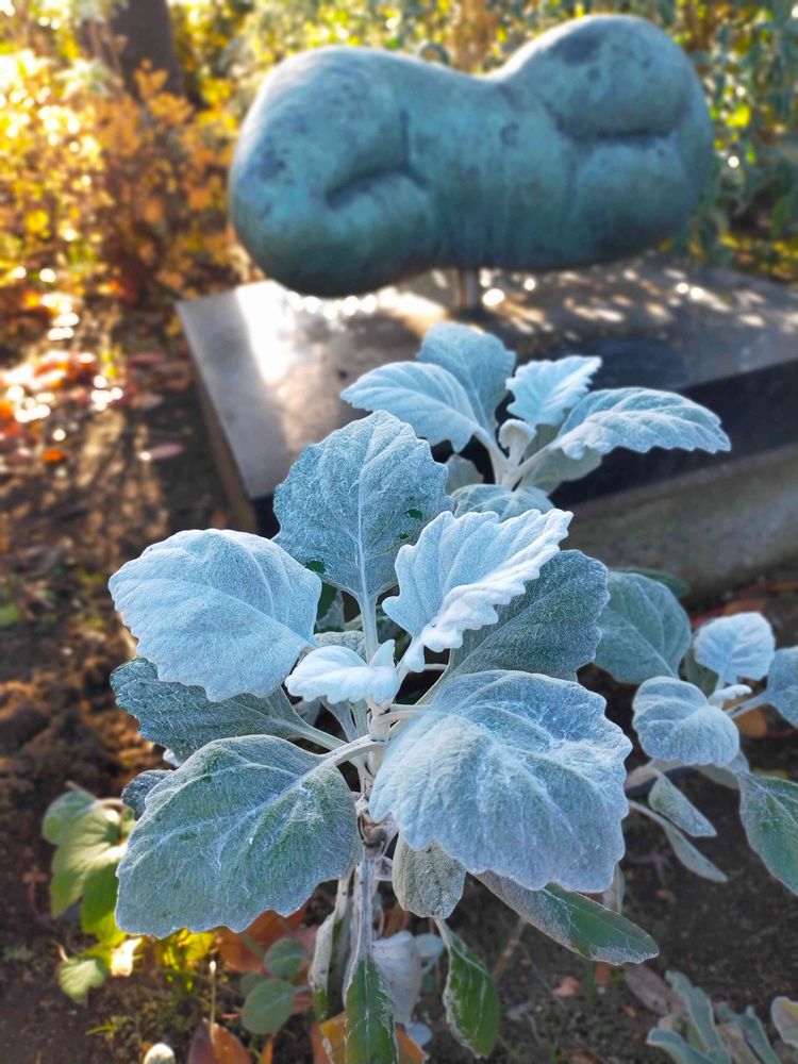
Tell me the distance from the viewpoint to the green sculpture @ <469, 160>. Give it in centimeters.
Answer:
That's 144.4 centimeters.
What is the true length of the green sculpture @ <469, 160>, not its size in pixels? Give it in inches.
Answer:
19.7 inches or so.
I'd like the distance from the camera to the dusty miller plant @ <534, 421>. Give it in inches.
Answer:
The dusty miller plant @ <534, 421> sits about 35.8 inches away.
